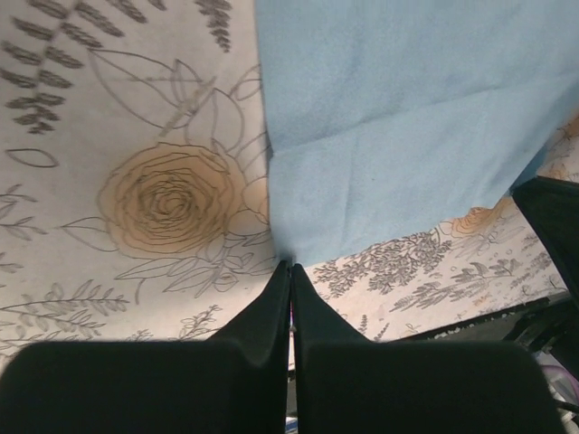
Between the surface at (x=146, y=265) and the surface at (x=22, y=146), the nearer to the camera turns out to be the surface at (x=22, y=146).
Looking through the camera, the surface at (x=50, y=291) is about 4.4 inches away.
The surface at (x=214, y=304) sits 5.8 inches from the camera.
The depth of the surface at (x=4, y=259) is 3.9 inches.
Straight-line distance, the surface at (x=440, y=225) to the surface at (x=22, y=146): 6.3 inches.
When the surface at (x=240, y=333) and the surface at (x=440, y=225) are compared by camera distance, the farther is the surface at (x=440, y=225).
